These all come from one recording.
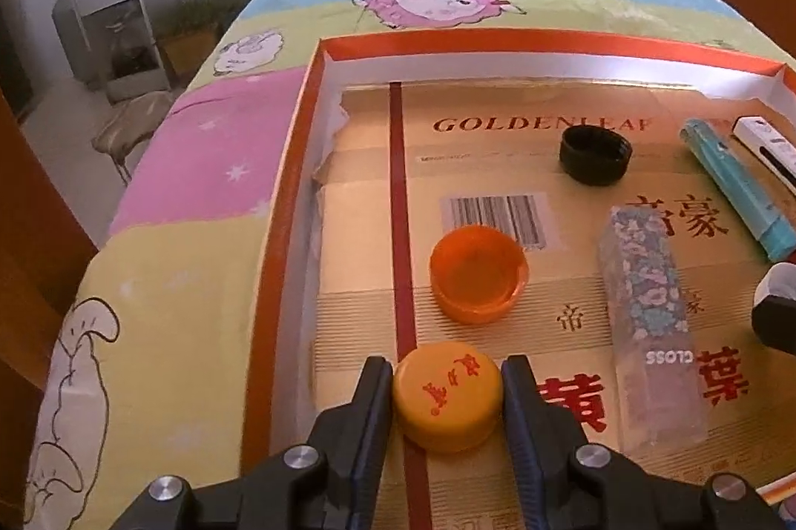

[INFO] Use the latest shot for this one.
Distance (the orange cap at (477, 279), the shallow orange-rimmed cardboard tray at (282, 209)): 6.6 cm
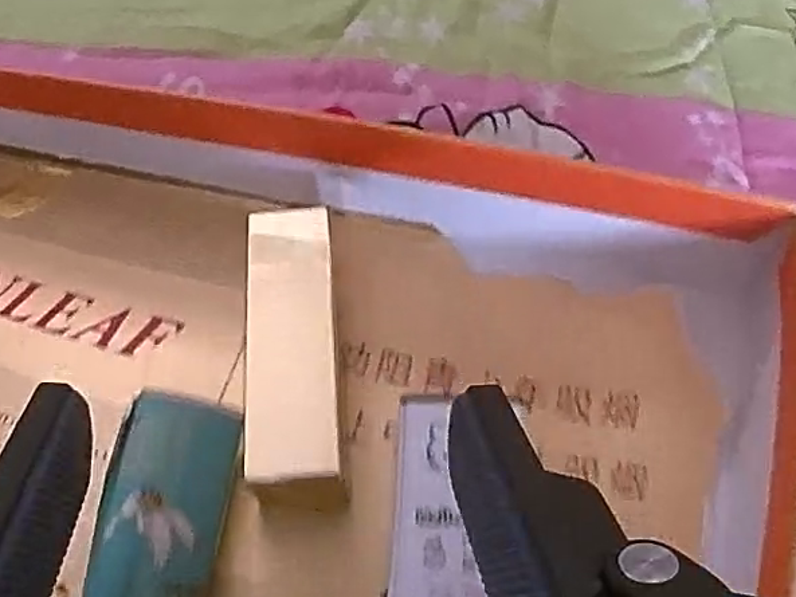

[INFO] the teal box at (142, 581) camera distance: 13.5 cm
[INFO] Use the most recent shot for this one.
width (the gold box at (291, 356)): 1.8 cm
